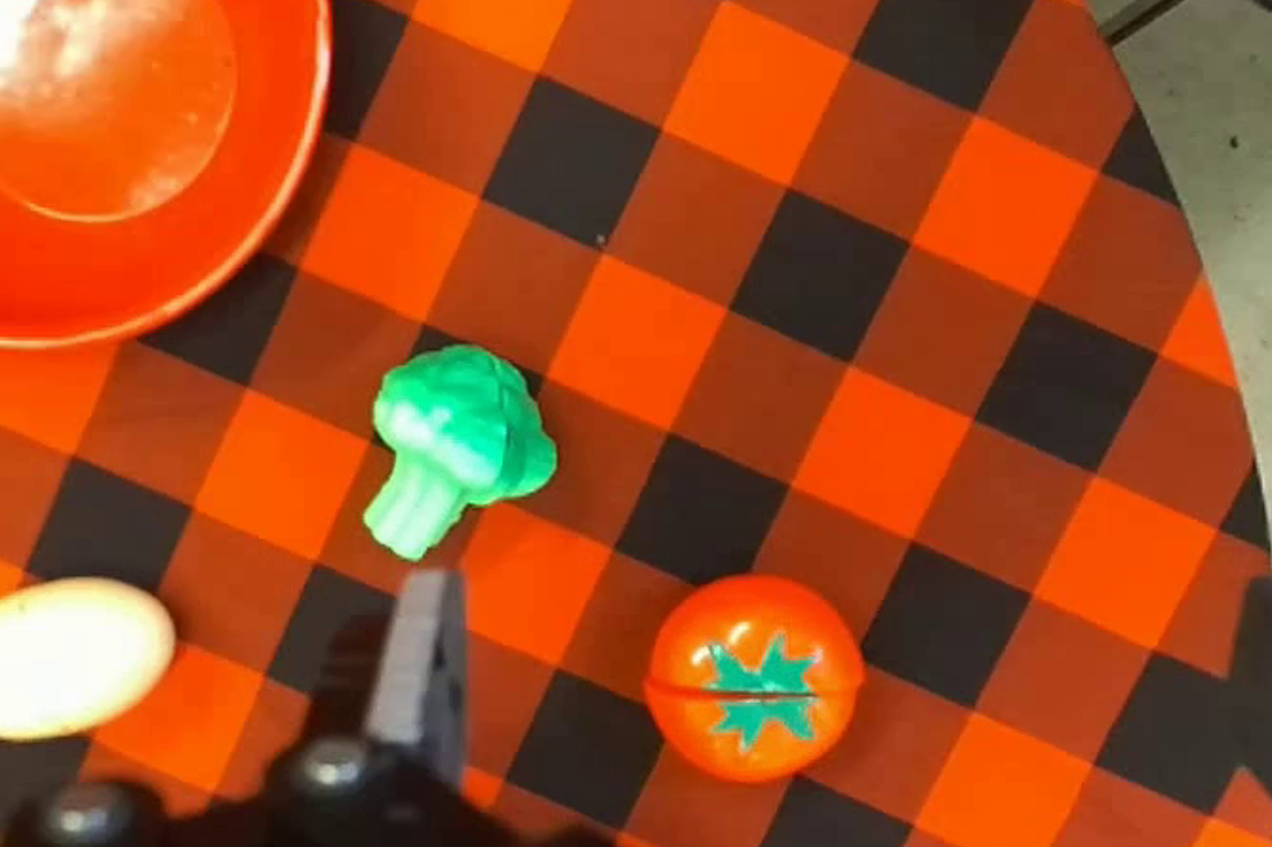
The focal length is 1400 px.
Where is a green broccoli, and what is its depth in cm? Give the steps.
Pixel: (456, 412)
Edge pixels: (395, 368), (473, 503)
Span in pixels = √((473 - 395)² + (503 - 368)²) = 156 px
Physical span ≈ 4.4 cm
Distance = focal length · physical span / span in pixels = 1400 · 4.4 / 156 = 39.5 cm
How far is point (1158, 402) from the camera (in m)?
0.42
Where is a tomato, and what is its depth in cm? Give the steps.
Pixel: (753, 665)
Edge pixels: (679, 751), (826, 604)
Span in pixels = √((826 - 679)² + (751 - 604)²) = 208 px
Physical span ≈ 5.9 cm
Distance = focal length · physical span / span in pixels = 1400 · 5.9 / 208 = 39.7 cm
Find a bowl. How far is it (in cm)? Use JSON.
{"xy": [16, 27], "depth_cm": 41.8}
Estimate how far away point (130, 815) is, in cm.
10.6
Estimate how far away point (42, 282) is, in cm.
40.2
